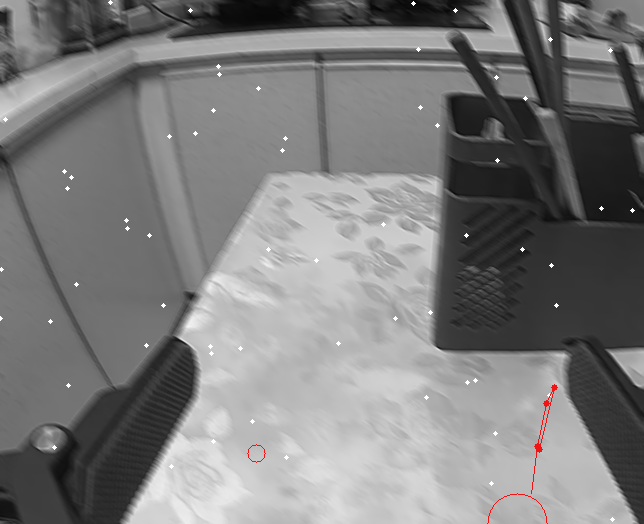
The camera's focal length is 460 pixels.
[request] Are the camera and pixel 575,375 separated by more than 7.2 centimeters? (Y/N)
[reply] Y
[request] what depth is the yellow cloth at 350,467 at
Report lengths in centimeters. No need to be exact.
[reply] approx. 25 centimeters
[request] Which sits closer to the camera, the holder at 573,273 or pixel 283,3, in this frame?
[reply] the holder at 573,273
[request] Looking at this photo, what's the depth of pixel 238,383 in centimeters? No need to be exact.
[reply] approx. 31 centimeters
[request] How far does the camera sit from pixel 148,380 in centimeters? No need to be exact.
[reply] approx. 9 centimeters
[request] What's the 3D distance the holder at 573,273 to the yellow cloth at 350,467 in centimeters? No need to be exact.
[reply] approx. 18 centimeters
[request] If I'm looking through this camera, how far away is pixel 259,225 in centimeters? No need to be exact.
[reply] approx. 47 centimeters
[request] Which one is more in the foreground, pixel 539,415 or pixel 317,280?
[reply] pixel 539,415
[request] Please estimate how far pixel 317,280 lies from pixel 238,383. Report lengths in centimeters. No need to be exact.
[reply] approx. 12 centimeters
